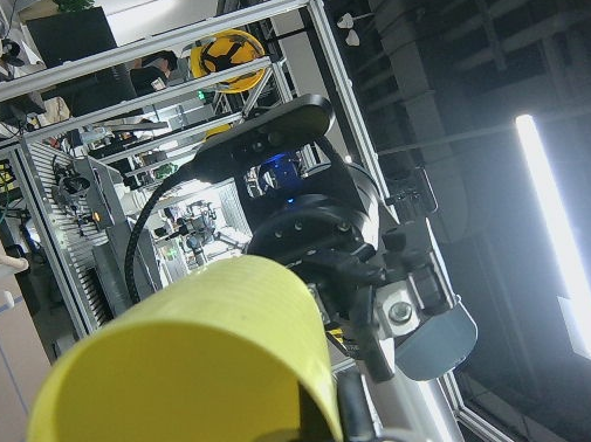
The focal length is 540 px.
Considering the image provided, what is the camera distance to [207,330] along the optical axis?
182 millimetres

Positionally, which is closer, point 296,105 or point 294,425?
point 294,425

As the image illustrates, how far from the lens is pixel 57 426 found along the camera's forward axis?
14.6cm

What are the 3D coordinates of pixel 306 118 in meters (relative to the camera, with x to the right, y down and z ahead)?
(0.006, -0.057, 0.300)

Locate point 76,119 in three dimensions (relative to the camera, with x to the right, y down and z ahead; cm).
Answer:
(-80.7, -37.3, 198.3)

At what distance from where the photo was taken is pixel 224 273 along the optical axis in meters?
0.17

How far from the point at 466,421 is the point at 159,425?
145.0cm

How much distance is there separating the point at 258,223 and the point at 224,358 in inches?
5.59

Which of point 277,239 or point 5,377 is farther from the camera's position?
point 5,377

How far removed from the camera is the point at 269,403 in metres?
0.19

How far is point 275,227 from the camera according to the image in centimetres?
29.5

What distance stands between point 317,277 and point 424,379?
207 mm

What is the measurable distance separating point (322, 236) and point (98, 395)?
0.519 feet

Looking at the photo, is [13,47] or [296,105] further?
[13,47]

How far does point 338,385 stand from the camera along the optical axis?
14.8 centimetres

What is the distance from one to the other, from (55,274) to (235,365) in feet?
6.02

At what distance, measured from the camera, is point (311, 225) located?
293 mm

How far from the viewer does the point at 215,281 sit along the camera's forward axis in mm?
163

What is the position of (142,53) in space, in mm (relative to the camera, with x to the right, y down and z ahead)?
(-381, -418, 1336)

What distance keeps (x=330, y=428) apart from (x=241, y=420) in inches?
2.82

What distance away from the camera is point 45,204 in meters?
1.82

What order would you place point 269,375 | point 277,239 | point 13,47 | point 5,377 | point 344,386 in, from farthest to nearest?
point 13,47 → point 5,377 → point 277,239 → point 269,375 → point 344,386

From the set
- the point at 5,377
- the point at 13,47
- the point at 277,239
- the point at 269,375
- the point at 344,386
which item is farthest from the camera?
the point at 13,47
